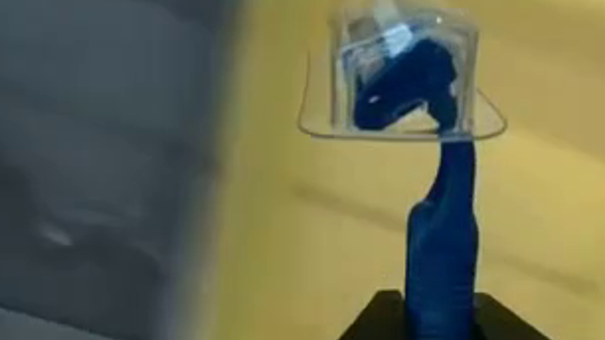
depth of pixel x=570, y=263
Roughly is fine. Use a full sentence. Measured from the camera, pixel x=570, y=263 is 8 in away.
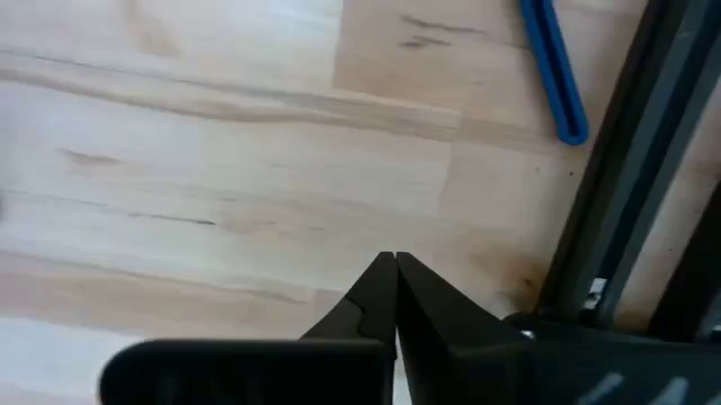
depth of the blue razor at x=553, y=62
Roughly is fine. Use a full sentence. Measured from the camera, the blue razor at x=553, y=62 is 5 in away.
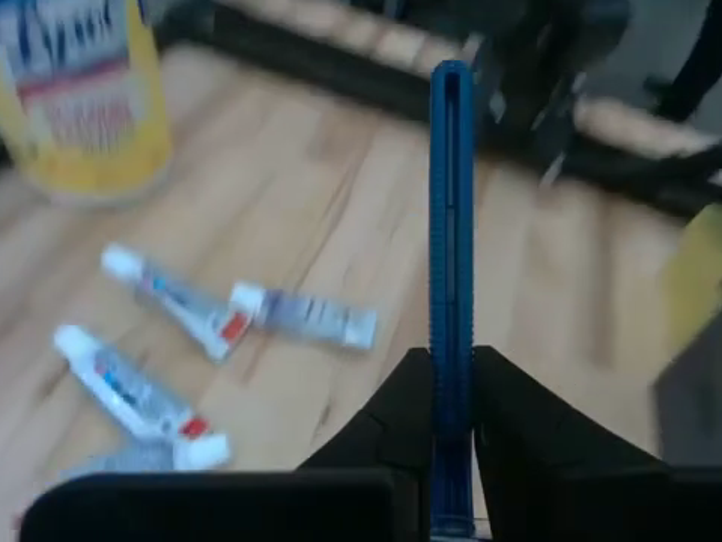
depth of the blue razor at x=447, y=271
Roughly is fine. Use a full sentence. Measured from the camera, the blue razor at x=447, y=271 is 4 in away.
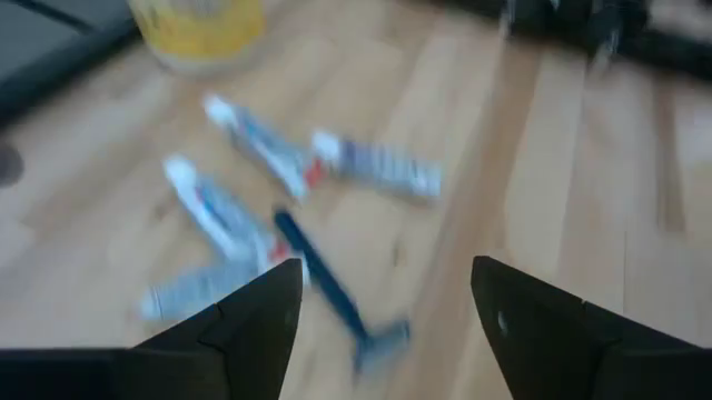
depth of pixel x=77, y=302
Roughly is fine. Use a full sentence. Measured from the camera, pixel x=77, y=302 is 8 in away.
